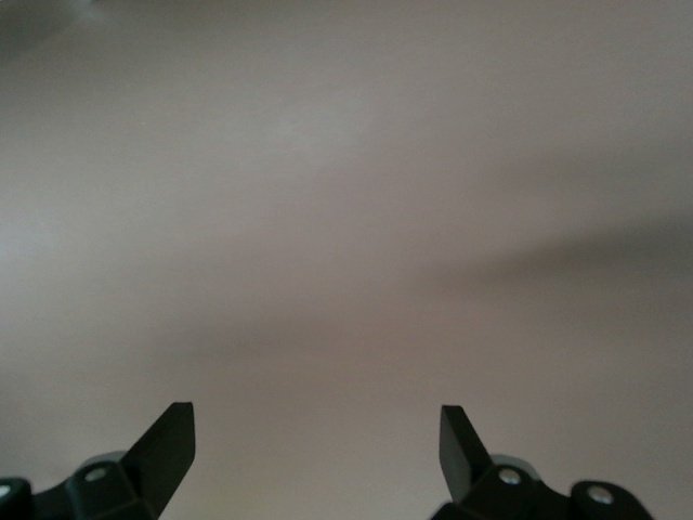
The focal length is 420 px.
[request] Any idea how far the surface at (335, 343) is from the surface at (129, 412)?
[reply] 0.346 m
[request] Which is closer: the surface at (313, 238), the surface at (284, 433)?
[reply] The surface at (313, 238)
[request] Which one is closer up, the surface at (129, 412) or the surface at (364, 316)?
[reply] The surface at (364, 316)
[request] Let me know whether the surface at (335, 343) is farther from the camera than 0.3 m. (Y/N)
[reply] Y
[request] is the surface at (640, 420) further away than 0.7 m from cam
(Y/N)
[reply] N
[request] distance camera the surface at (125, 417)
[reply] 0.596 m
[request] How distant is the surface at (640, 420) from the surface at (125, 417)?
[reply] 0.635 m
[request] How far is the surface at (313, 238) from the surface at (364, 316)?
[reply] 0.098 m
